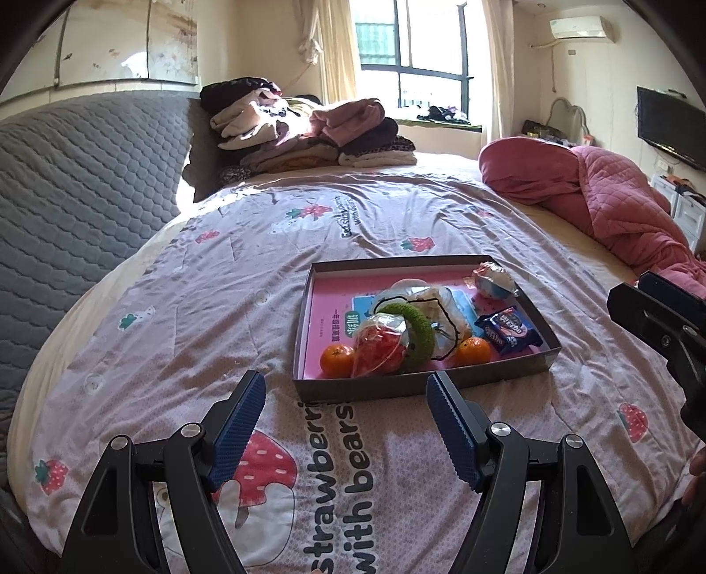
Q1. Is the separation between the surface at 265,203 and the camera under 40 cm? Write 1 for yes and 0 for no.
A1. 0

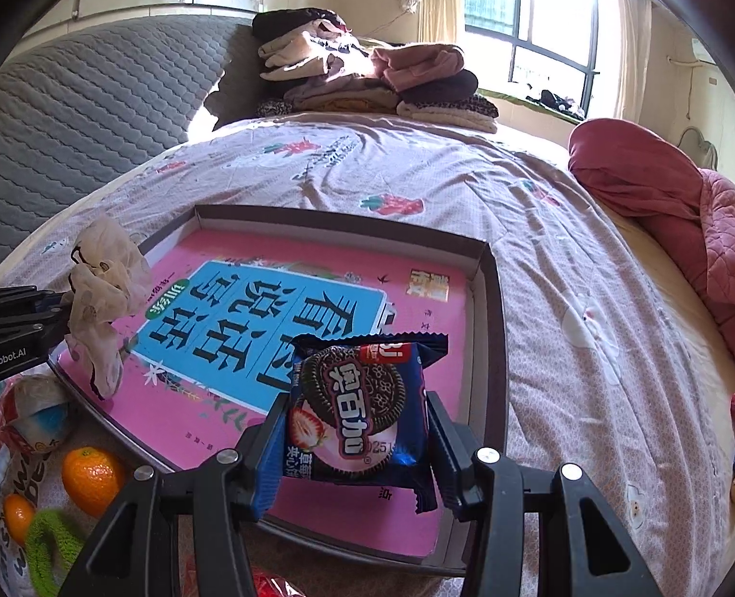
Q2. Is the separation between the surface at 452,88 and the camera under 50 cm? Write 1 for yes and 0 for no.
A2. 0

